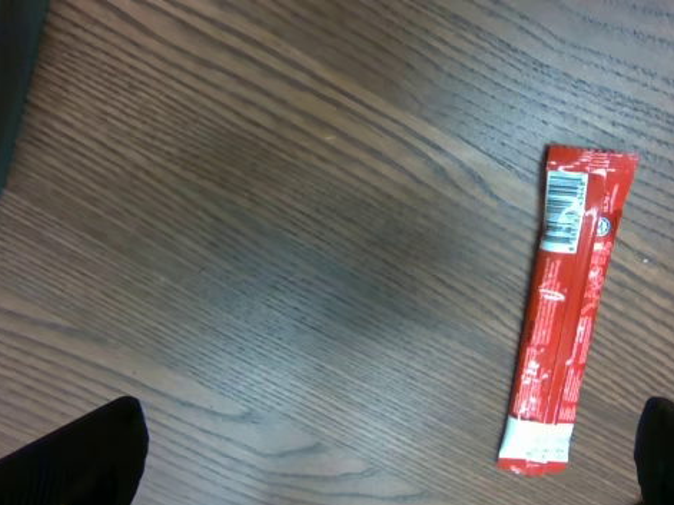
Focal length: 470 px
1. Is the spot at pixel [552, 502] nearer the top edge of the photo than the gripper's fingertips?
No.
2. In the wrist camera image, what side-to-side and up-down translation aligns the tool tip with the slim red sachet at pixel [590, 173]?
Move 84mm to the right and 21mm up to align with the slim red sachet.
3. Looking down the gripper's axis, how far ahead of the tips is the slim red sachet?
Roughly 113mm.
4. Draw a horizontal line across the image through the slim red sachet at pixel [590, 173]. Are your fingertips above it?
No.
